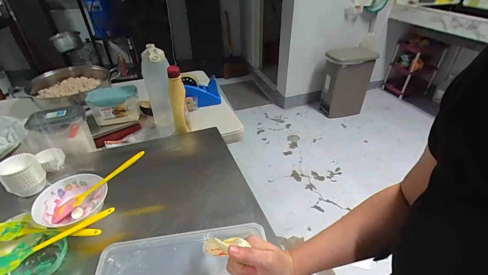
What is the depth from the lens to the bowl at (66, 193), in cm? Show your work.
Edge pixels: (32, 219), (108, 185)
True size parallel to the image plane ≈ 16.9 cm
Apparent size = sqrt((108 - 32)^2 + (219 - 185)^2) = 83 px
Focal length ≈ 260 px
Depth = focal length * true size / apparent size = 260 * 16.9 / 83 = 52.9 cm
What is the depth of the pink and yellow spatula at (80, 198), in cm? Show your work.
Edge pixels: (51, 220), (144, 150)
True size parallel to the image plane ≈ 24.2 cm
Apparent size = sqrt((144 - 51)^2 + (220 - 150)^2) = 116 px
Depth = focal length * true size / apparent size = 260 * 24.2 / 116 = 54.2 cm
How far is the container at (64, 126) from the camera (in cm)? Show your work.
Edge pixels: (23, 142), (94, 142)
True size parallel to the image plane ≈ 19.3 cm
Apparent size = 94 - 23 = 71 px
Depth = focal length * true size / apparent size = 260 * 19.3 / 71 = 70.7 cm
